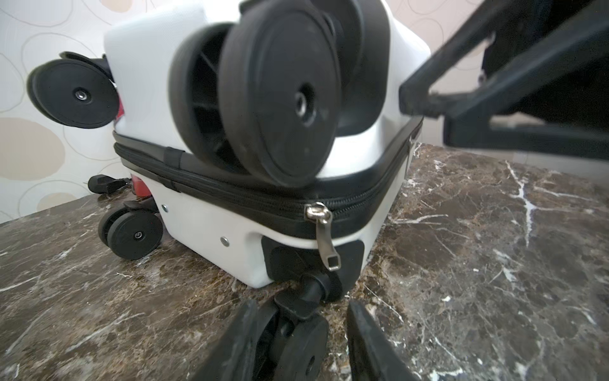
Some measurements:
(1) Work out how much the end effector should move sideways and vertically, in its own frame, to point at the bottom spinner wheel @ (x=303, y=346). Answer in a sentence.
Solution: The gripper should go 0.001 metres to the right and 0.052 metres down.
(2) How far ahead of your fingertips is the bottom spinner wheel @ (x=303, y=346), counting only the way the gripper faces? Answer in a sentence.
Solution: The along-axis distance from the fingertips to the bottom spinner wheel @ (x=303, y=346) works out to 0.014 metres.
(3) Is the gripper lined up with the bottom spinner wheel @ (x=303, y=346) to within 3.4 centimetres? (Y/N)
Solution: N
